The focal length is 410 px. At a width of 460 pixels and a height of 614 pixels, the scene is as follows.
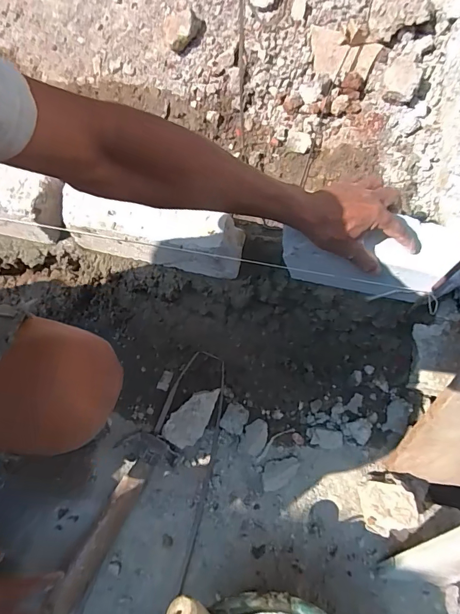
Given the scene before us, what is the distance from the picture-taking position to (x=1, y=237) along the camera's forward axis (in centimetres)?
63.0

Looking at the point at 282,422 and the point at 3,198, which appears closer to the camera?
the point at 3,198

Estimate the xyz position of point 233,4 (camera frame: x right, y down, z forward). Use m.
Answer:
(0.006, -0.561, 0.754)

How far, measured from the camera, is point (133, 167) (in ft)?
1.071

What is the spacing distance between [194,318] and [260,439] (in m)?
0.215

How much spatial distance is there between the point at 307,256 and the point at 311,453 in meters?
0.315

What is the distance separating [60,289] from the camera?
0.672m

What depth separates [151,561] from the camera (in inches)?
23.04

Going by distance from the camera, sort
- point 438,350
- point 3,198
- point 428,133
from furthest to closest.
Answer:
point 428,133, point 438,350, point 3,198

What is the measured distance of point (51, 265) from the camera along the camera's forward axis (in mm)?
663

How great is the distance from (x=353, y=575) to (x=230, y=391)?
0.314 meters

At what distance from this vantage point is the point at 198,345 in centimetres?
66.3

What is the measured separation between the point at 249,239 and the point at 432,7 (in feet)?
1.782

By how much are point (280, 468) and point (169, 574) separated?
0.218m

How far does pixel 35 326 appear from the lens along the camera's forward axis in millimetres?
352

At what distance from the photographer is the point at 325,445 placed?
2.082ft

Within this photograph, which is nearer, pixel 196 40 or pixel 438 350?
pixel 438 350

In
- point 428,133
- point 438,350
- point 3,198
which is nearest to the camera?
point 3,198

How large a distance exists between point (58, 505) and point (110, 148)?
21.02 inches

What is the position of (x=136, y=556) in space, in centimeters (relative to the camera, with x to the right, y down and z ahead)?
(-13.5, 36.0, 58.5)

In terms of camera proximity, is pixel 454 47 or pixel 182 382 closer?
pixel 182 382

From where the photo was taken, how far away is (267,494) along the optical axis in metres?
0.613

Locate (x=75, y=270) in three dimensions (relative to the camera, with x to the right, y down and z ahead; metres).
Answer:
(-0.254, -0.060, 0.665)
